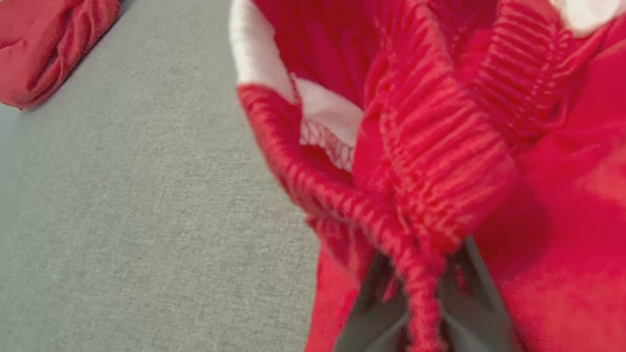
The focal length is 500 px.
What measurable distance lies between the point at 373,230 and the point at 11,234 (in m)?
0.352

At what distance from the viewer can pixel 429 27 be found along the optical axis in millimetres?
91

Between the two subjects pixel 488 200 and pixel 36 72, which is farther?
pixel 36 72

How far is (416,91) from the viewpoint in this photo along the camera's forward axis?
0.286 feet

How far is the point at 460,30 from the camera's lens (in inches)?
4.64

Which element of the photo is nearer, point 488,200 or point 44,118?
point 488,200

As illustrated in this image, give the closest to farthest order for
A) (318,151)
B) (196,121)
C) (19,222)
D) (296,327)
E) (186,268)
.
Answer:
(318,151) < (296,327) < (186,268) < (196,121) < (19,222)

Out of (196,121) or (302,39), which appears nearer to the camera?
(302,39)

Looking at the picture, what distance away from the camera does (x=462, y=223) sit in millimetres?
78

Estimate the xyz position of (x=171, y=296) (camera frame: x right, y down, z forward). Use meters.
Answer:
(-0.056, 0.049, 0.216)

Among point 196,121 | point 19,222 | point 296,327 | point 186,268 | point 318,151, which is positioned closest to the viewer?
point 318,151

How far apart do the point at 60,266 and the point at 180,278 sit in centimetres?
11.3

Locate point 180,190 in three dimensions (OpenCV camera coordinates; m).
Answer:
(-0.059, 0.007, 0.246)

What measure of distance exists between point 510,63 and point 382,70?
30 mm

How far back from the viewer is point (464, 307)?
7.3 cm

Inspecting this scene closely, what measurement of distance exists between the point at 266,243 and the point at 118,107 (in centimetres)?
19.5

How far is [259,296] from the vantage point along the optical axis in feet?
0.595

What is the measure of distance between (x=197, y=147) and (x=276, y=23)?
159 millimetres

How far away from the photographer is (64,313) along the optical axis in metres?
0.270

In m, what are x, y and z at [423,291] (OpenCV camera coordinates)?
(0.017, 0.018, 0.074)

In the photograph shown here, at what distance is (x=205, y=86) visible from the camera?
0.278m

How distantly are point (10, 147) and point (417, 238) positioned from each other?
18.83 inches

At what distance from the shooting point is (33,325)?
290 mm
